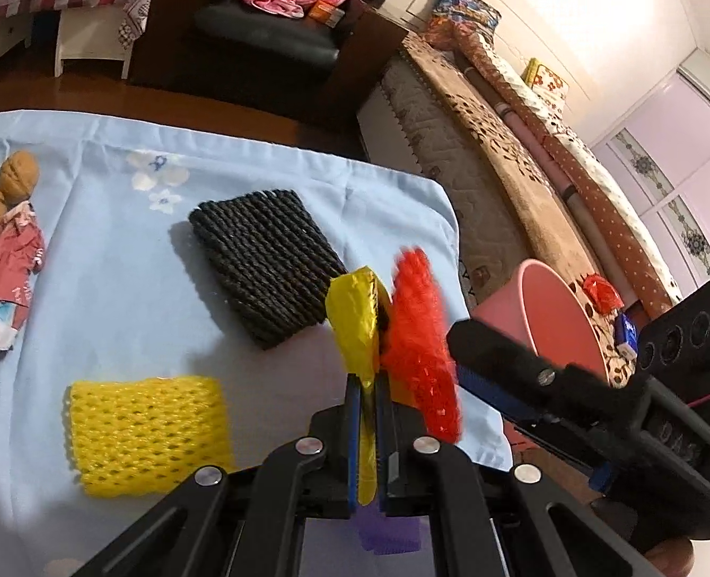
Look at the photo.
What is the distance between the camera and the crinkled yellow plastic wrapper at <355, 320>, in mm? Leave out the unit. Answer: 119
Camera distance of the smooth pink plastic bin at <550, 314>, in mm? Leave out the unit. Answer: 387
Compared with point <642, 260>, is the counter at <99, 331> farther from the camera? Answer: nope
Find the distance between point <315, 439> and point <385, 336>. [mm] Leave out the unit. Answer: 54
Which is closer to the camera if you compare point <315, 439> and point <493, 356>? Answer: point <315, 439>
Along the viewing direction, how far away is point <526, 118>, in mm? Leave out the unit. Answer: 801
